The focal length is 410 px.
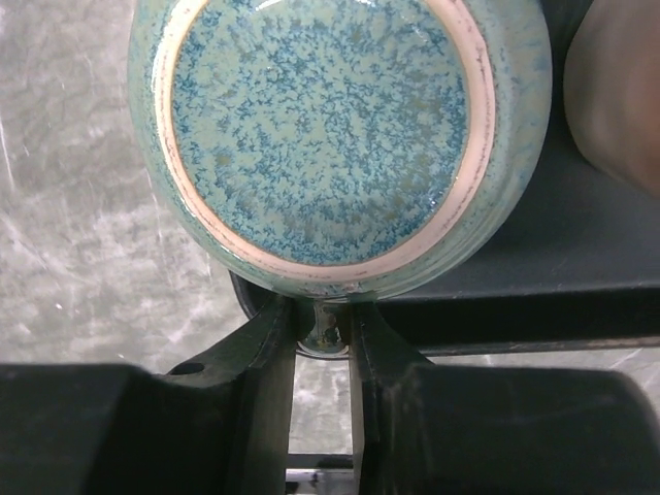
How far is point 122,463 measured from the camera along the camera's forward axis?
40 mm

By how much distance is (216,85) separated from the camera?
0.082m

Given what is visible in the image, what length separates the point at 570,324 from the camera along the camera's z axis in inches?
6.85

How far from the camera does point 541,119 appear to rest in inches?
3.31

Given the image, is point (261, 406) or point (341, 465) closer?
point (261, 406)

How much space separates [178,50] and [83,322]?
0.683ft

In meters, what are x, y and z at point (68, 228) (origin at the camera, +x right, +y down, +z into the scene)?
(-0.138, -0.009, 0.205)

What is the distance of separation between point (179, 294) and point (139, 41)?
153 millimetres

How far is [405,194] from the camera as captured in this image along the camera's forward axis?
3.42 inches

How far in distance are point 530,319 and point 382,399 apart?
0.513 feet

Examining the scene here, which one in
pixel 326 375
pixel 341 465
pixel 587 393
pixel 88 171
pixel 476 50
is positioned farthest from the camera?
pixel 341 465

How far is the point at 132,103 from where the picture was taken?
0.090m

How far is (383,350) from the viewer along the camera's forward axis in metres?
0.087

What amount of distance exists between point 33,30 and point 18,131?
47mm

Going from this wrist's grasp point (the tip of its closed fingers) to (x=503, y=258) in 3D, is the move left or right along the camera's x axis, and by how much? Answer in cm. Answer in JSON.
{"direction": "right", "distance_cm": 7.9}

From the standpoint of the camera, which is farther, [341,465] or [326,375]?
[341,465]

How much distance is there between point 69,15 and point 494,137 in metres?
0.177

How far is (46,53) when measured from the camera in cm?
16.9

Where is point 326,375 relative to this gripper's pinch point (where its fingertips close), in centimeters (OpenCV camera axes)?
(-0.1, 5.4, 7.5)

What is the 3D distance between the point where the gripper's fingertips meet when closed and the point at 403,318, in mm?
59

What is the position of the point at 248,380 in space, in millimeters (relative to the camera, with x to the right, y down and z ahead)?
(-17, 25, 75)

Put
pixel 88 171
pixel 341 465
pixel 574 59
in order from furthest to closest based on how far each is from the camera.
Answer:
1. pixel 341 465
2. pixel 88 171
3. pixel 574 59

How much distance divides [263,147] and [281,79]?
1.4 cm

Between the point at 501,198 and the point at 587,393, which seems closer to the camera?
the point at 587,393

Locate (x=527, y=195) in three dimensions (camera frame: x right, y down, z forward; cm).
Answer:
(7.9, -2.1, 16.7)

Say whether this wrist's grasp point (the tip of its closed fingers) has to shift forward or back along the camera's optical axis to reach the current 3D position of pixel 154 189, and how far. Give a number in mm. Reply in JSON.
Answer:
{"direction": "forward", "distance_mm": 40}

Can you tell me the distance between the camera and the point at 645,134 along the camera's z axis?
103 mm
